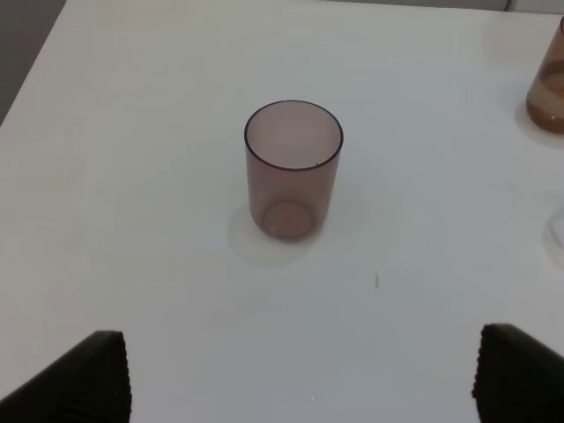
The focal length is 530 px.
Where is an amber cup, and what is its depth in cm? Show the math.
Location: (293, 136)
Edges: (291, 101), (301, 237)
Apparent span = √((301 − 291)² + (237 − 101)²) = 136 px
Real span ≈ 10.3 cm
Depth = focal length × real span / apparent span = 530 × 10.3 / 136 = 40.1 cm
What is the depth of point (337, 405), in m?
0.338
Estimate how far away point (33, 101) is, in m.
0.494
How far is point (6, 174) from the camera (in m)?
0.439
